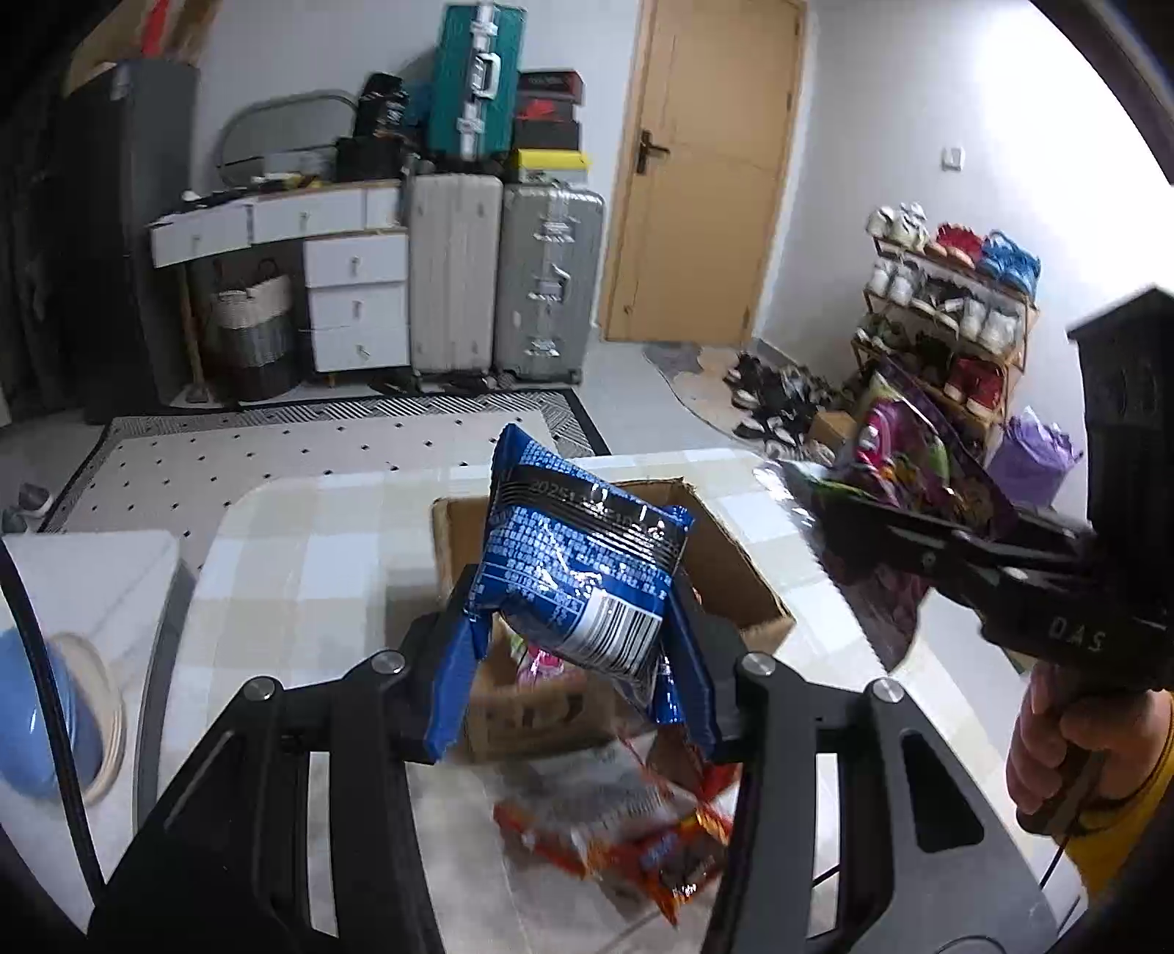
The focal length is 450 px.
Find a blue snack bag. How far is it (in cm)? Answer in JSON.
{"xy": [580, 561], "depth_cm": 10.7}
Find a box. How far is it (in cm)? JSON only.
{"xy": [564, 713], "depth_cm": 26.6}
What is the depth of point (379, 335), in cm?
176.3
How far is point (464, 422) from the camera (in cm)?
185.6
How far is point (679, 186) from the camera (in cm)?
230.3
